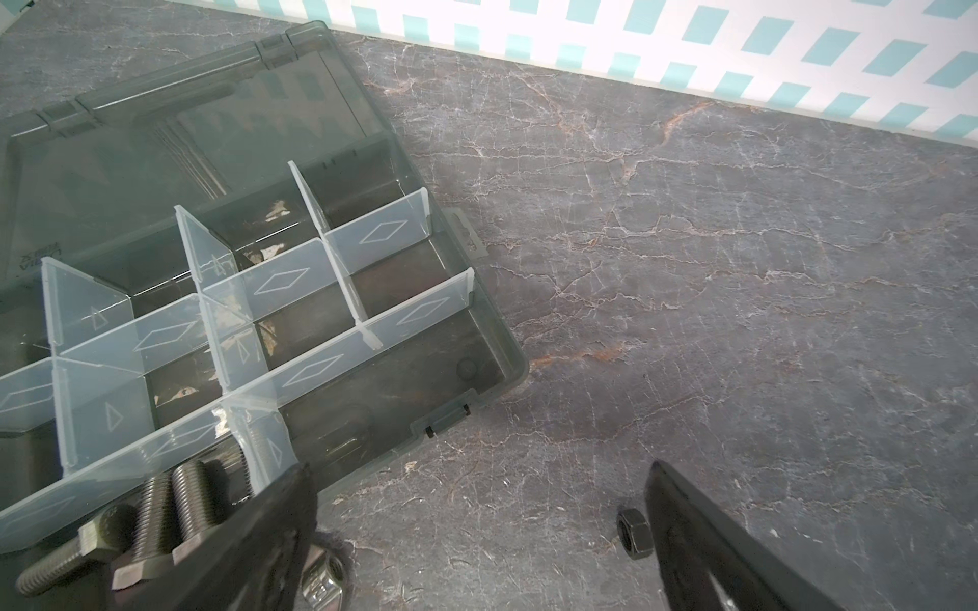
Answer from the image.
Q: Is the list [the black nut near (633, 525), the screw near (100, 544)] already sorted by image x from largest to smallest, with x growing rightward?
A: yes
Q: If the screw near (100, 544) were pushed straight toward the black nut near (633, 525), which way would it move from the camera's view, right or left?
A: right
